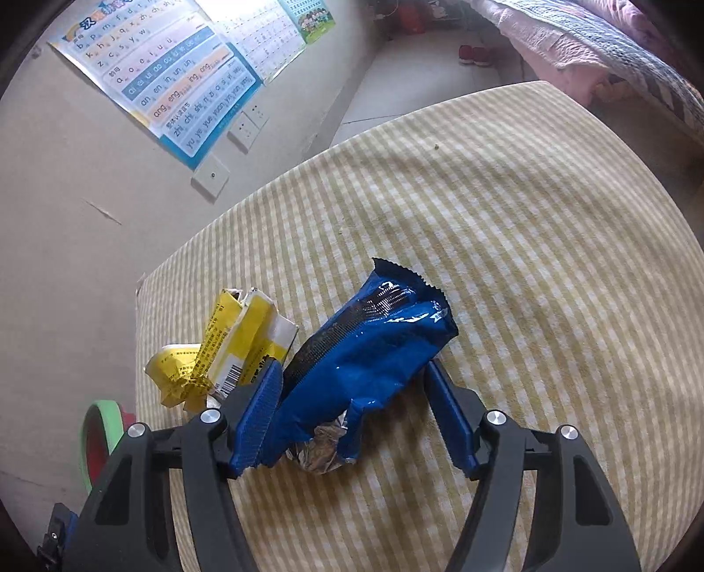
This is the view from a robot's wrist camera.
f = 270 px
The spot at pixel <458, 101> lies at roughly 18.4 cm from the camera.
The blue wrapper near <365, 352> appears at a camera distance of 10.8 cm.
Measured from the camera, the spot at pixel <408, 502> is 10.2 cm away.
